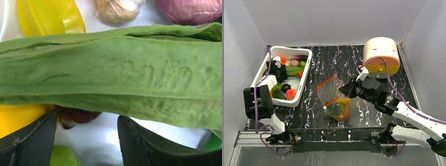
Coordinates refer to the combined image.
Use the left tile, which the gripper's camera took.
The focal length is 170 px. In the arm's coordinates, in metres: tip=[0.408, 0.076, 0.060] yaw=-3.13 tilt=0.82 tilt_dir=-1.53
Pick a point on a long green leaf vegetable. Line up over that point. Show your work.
Long green leaf vegetable: pixel (113, 78)
Going straight down, the gripper lands at: (86, 117)
Error right in the image ~ 0.018 m
Error up in the image ~ 0.032 m
Image right, in the arm's axes = (cos(yaw), sin(yaw)) = (cos(-3.13), sin(-3.13)) = (-1.000, -0.012)
Image up, in the arm's axes = (-sin(yaw), cos(yaw)) = (0.012, -1.000)
Move = error right * image right + error up * image up = 0.018 * (-1.000, -0.012) + 0.032 * (0.012, -1.000) = (-0.018, -0.032) m
New position = tip + move = (0.408, 0.076) + (-0.018, -0.032) = (0.390, 0.044) m
Length of the move = sqrt((-0.018)**2 + (-0.032)**2) = 0.037 m
Lined up to begin with (within 0.02 m)? 0.037 >= 0.02, so no
